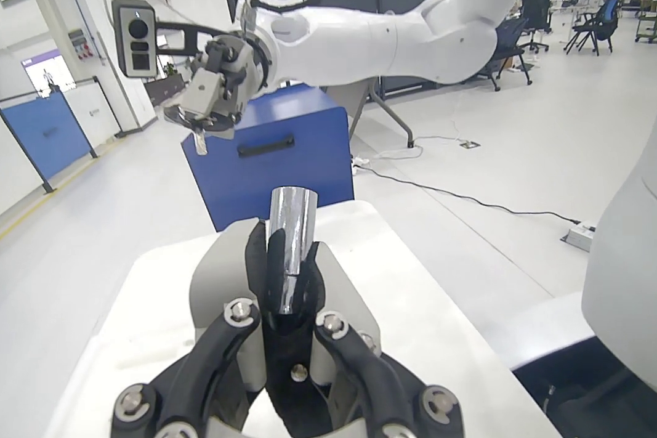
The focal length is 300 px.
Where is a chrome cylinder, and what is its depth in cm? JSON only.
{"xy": [292, 210], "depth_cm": 12.5}
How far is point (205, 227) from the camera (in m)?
2.084
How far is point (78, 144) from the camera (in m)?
4.511
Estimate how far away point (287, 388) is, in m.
0.108
